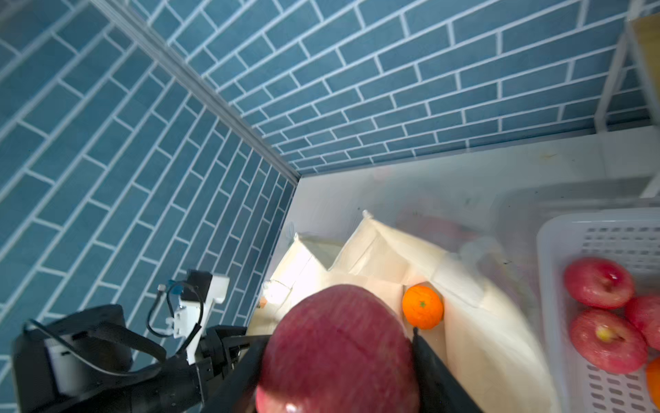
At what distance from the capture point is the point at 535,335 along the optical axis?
0.540 feet

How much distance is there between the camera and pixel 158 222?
0.54m

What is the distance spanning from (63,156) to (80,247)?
0.16m

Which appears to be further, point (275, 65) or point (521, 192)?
point (275, 65)

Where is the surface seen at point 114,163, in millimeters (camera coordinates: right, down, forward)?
(-453, -98, 478)

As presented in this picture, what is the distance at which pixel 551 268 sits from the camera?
284 mm

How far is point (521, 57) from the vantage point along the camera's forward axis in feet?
1.23

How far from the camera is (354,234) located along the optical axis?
235 millimetres

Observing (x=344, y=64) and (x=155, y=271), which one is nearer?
(x=344, y=64)

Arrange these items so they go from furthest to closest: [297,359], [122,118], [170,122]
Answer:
[170,122] > [122,118] > [297,359]

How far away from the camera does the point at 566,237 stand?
305 millimetres

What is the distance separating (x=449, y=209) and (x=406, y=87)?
0.25 meters

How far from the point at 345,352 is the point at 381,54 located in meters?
0.49

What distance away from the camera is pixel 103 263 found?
459 mm

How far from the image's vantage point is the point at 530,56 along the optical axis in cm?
37.2

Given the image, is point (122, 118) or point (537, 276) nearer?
point (537, 276)

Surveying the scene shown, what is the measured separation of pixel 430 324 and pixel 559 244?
0.677 feet

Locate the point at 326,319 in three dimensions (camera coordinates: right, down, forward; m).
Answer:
(-0.003, 0.033, 0.080)

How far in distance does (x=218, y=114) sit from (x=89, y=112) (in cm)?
26.5

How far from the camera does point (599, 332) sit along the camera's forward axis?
0.895 ft

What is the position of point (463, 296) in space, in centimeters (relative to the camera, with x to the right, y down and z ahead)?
(10.5, 6.2, 18.9)

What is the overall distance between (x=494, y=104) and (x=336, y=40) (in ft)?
1.07

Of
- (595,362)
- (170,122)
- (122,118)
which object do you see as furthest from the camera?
(170,122)
